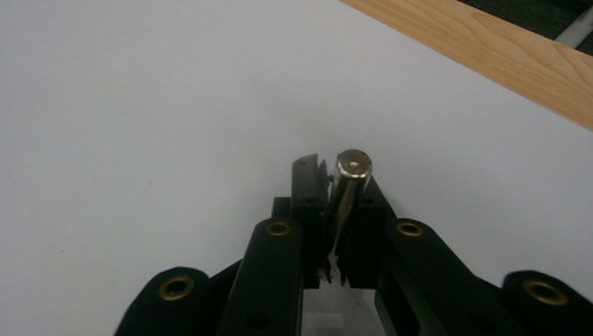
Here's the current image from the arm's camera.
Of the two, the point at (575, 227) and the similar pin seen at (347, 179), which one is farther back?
the point at (575, 227)

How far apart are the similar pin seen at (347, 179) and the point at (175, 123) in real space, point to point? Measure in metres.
approximately 0.107 metres

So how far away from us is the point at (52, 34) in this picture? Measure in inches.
approximately 7.5 inches

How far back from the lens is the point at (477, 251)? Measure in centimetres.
approximately 11.0 centimetres

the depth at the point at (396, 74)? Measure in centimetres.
approximately 15.9 centimetres

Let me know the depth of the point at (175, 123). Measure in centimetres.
approximately 14.7 centimetres

